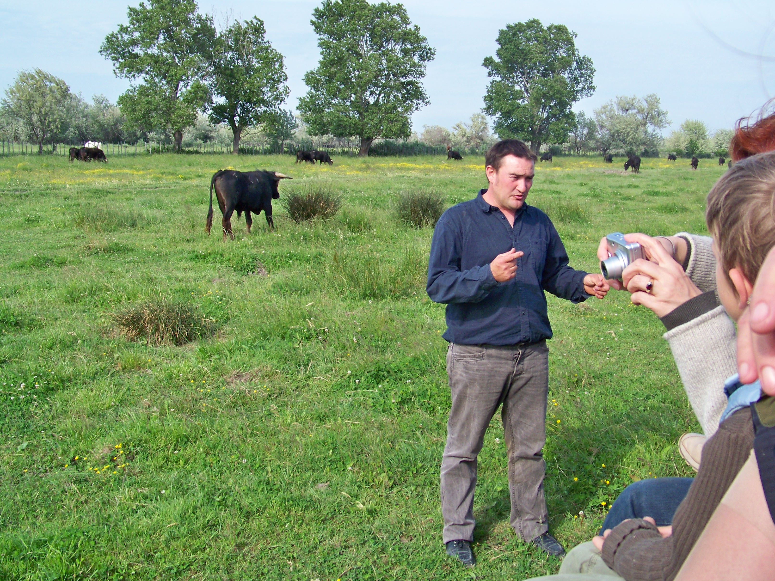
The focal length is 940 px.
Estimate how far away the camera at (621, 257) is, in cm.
148.0
